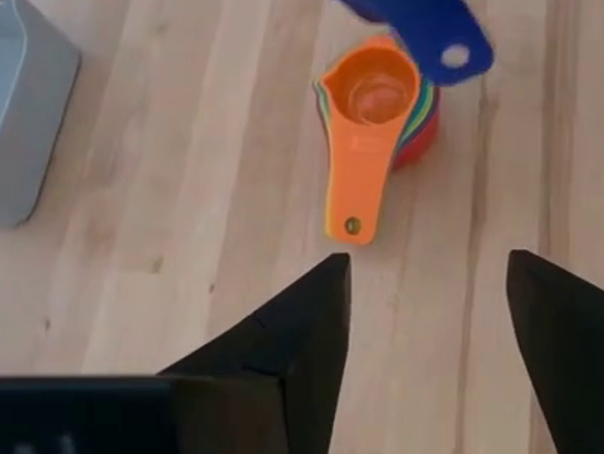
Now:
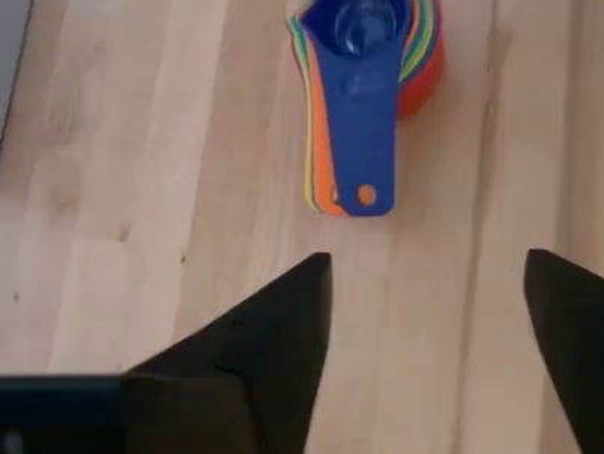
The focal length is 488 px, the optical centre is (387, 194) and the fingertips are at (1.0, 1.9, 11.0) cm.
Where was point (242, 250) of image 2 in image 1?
[266, 278]
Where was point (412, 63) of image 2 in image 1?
[414, 125]
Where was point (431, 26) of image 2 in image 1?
[431, 96]
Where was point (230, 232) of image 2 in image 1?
[256, 262]
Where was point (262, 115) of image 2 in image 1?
[283, 162]
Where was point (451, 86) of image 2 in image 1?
[447, 143]
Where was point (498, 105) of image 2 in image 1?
[487, 158]
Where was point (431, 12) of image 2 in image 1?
[432, 85]
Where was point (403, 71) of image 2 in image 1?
[407, 131]
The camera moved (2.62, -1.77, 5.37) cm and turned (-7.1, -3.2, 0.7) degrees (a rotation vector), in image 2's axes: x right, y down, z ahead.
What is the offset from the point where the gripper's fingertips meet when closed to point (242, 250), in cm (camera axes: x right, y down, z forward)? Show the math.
Same point in image 1: (266, 278)
Lens distortion: small
Corrected for the turn = (266, 278) rotated by (7.1, 3.2, -0.7) degrees = (297, 217)
Shift in x = 297 − 242 = 55 px
Pixels from centre = 297 − 387 = -90 px
Depth = (focal length × move right − pixels from centre × move ahead) ÷ shift = (488 × 2.62 − (-90) × 5.37) ÷ 55 = (1278.56 − (-483.3)) ÷ 55 = 1761.86 ÷ 55 = 32.0 cm
Right of the camera = (x − centre x) × depth ÷ focal length = (242 − 387) × 32.0 ÷ 488 = -9.5 cm
Down from the camera = (y − centre y) × depth ÷ focal length = (250 − 194) × 32.0 ÷ 488 = 3.7 cm
Offset = (right, down, depth) − fingertips = (-9.5, 3.7, 32.0) − (1.0, 1.9, 11.0) = (-10.5, 1.8, 21.0) cm
If I closed now, would that point be between the fingertips? no
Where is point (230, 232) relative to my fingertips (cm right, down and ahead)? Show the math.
Same point in image 1: (256, 262)
Lens distortion: small
Corrected for the turn = (256, 262) rotated by (7.1, 3.2, -0.7) degrees = (286, 202)
Shift in x = 286 − 230 = 56 px
Pixels from centre = 286 − 387 = -101 px
Depth = (focal length × move right − pixels from centre × move ahead) ÷ shift = (488 × 2.62 − (-101) × 5.37) ÷ 56 = (1278.56 − (-542.37)) ÷ 56 = 1820.93 ÷ 56 = 32.5 cm
Right of the camera = (x − centre x) × depth ÷ focal length = (230 − 387) × 32.5 ÷ 488 = -10.5 cm
Down from the camera = (y − centre y) × depth ÷ focal length = (232 − 194) × 32.5 ÷ 488 = 2.5 cm
Offset = (right, down, depth) − fingertips = (-10.5, 2.5, 32.5) − (1.0, 1.9, 11.0) = (-11.5, 0.6, 21.5) cm
If I closed now, would that point be between the fingertips? no
